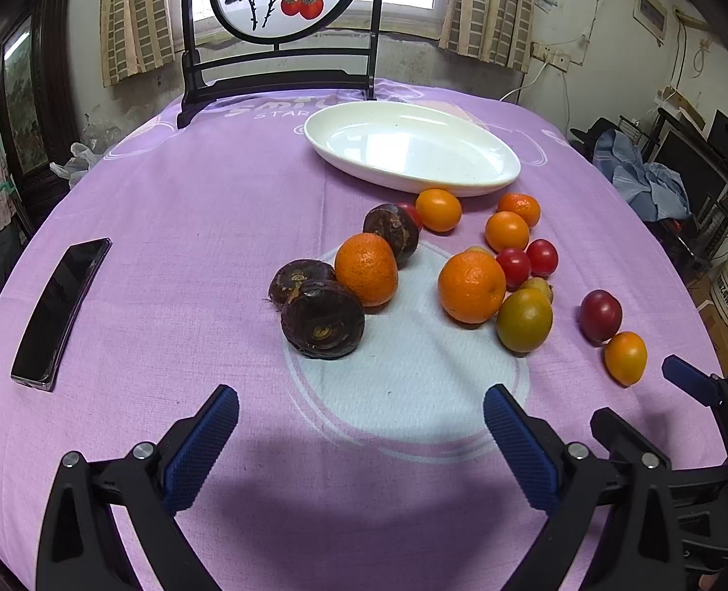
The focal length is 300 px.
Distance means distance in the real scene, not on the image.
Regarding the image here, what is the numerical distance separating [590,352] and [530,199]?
150 millimetres

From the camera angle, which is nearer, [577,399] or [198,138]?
[577,399]

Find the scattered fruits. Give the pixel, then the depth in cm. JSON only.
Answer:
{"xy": [472, 286], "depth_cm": 16.4}

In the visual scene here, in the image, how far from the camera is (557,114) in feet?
3.10

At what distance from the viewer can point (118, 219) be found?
0.756 feet

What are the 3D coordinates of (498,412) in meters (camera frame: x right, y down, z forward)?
(0.049, 0.042, 0.095)

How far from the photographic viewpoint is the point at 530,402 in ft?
0.51

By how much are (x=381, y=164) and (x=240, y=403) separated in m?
0.27

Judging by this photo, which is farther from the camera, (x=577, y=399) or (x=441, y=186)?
(x=441, y=186)

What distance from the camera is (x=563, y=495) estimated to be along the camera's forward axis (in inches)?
1.87

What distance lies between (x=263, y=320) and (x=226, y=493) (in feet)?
0.34

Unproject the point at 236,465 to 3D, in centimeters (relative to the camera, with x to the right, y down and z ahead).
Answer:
(-6.4, 8.5, 12.3)

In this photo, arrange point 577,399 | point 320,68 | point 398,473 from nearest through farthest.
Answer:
point 398,473 → point 577,399 → point 320,68

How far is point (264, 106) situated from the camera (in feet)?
1.40

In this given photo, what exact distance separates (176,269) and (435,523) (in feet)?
0.78

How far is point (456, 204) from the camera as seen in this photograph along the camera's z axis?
0.754 ft

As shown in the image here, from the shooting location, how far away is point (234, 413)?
101mm

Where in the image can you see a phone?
(60,313)

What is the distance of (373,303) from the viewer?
177 millimetres
